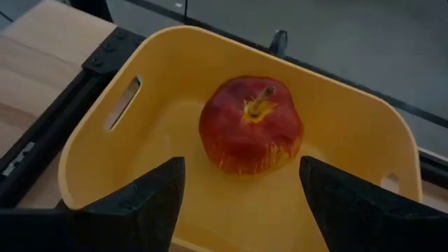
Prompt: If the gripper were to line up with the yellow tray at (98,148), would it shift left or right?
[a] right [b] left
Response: b

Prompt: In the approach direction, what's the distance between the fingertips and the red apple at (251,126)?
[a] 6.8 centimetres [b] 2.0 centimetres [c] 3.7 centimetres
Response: c

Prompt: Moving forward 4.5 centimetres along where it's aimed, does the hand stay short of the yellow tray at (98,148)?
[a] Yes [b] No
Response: b

